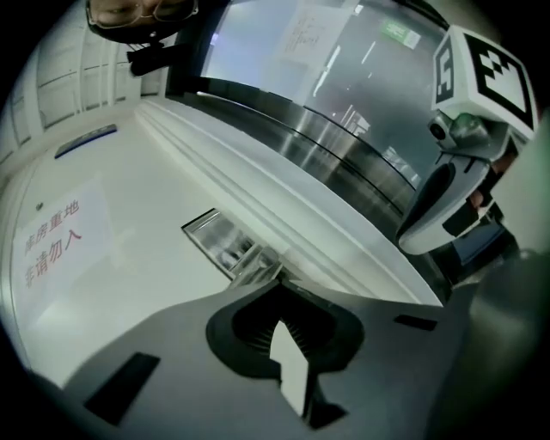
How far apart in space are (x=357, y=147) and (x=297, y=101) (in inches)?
11.46

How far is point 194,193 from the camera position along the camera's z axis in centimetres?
22.1

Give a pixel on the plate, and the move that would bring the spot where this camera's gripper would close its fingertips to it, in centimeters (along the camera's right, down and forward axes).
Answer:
(221, 243), offset (-9.0, -1.6, 7.2)

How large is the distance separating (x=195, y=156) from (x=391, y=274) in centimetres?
50.1

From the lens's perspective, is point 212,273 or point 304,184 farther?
point 304,184

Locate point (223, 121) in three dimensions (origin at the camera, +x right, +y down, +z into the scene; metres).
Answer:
(-0.238, -0.434, 0.474)

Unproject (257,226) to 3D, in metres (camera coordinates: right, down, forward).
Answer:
(-0.031, 0.013, 0.211)

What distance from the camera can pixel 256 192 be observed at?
0.759 feet

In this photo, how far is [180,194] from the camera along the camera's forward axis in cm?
20.7

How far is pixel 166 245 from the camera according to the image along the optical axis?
148 mm

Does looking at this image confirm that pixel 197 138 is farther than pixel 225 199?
Yes

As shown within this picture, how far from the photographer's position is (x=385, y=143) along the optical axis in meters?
0.337

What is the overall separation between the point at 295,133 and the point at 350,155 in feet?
0.742

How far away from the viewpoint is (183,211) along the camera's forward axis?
19.0 cm

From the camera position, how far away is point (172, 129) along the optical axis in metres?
0.279

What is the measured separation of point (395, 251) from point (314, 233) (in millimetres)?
380

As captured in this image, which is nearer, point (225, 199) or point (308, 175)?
point (225, 199)

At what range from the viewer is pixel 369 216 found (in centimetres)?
40.7
